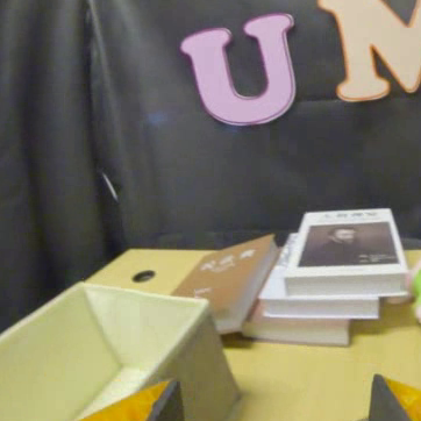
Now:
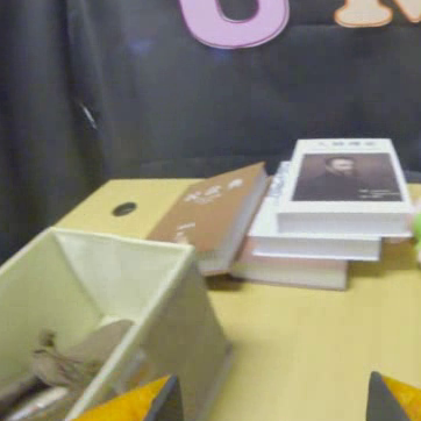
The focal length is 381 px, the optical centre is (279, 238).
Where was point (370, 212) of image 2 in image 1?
[369, 274]
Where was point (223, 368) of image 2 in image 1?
[233, 412]
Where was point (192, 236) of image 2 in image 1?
[208, 297]
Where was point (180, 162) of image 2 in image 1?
[197, 235]
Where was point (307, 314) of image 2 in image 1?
[313, 367]
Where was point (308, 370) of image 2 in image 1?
[313, 416]
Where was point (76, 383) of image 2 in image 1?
hidden
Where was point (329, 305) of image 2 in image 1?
[333, 359]
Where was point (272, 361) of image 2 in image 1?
[280, 408]
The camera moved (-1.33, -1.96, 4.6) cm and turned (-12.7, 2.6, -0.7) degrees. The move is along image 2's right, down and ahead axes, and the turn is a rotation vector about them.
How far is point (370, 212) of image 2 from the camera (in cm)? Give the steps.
Same point in image 1: (369, 274)
Lens distortion: too large to triangulate
Depth ≈ 42.0 cm
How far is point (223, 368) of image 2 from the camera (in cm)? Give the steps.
Same point in image 1: (233, 412)
Lens distortion: too large to triangulate
Depth ≈ 38.3 cm
